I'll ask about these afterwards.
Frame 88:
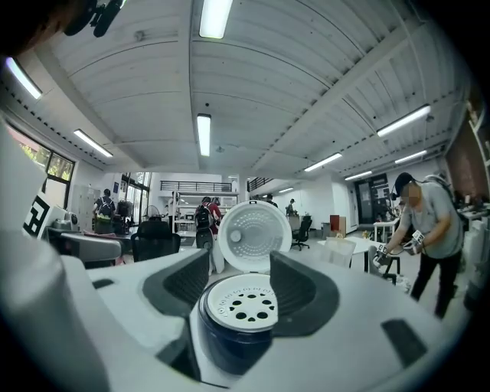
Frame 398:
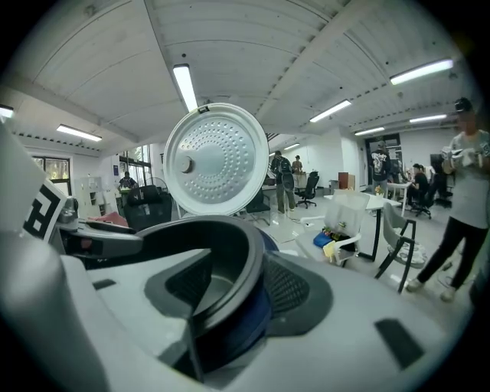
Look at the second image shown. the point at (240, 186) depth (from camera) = 0.24 metres.
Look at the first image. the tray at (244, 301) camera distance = 0.26 metres.
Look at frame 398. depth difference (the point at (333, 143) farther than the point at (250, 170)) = 3.30 metres.
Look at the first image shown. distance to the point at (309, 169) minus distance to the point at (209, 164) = -0.66 metres.
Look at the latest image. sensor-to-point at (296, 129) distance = 3.76 metres.
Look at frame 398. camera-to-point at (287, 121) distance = 3.34 metres.
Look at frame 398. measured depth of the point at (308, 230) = 1.94 metres.
